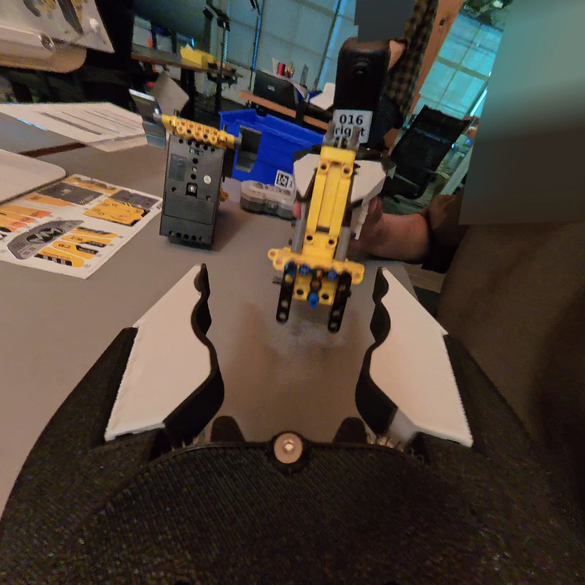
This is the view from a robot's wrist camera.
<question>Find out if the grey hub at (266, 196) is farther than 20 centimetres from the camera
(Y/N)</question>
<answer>Y</answer>
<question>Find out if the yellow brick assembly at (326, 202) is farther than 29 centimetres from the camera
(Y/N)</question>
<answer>N</answer>
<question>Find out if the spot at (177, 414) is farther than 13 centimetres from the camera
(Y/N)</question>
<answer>N</answer>
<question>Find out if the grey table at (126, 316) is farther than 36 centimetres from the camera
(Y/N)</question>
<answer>N</answer>
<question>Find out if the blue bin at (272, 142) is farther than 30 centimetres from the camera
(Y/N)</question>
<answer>Y</answer>
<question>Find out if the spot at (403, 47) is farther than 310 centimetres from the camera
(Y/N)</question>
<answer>N</answer>
